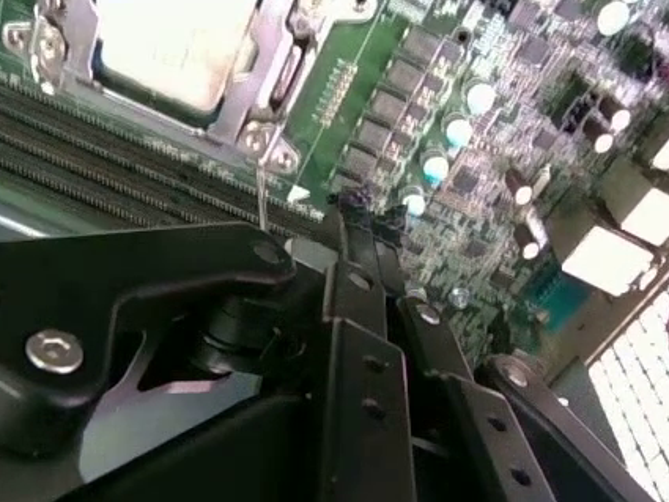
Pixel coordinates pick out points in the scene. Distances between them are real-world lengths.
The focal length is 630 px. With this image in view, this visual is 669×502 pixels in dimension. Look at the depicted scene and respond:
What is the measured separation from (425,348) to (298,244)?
1.45 inches

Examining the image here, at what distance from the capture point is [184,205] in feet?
0.733

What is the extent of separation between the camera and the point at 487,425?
0.091 m

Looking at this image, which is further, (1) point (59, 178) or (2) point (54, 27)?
(1) point (59, 178)

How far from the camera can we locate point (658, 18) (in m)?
0.186

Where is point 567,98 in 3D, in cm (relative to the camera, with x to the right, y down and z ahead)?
(7.2, -4.7, 19.9)

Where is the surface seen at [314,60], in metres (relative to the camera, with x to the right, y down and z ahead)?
(-0.006, -0.058, 0.192)

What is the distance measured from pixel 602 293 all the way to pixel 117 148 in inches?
6.80

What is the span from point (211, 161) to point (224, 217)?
0.022 meters

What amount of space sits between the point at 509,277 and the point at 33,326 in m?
0.191

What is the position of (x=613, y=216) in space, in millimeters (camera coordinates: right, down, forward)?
(87, -11, 198)

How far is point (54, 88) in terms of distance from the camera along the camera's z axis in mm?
202

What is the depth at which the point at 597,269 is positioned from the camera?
0.646 feet

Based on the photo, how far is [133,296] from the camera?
85mm

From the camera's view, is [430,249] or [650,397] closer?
[650,397]

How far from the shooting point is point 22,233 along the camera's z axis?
22.3 cm

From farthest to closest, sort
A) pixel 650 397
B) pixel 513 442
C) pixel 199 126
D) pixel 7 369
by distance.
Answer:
pixel 199 126
pixel 650 397
pixel 513 442
pixel 7 369

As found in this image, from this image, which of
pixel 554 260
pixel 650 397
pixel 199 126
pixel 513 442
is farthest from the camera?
pixel 554 260

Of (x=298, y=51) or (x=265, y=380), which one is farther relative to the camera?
(x=298, y=51)

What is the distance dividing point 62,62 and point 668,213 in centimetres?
19.0

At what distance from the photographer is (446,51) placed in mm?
193

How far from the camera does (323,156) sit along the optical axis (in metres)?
0.213

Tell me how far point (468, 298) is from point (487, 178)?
0.159 feet
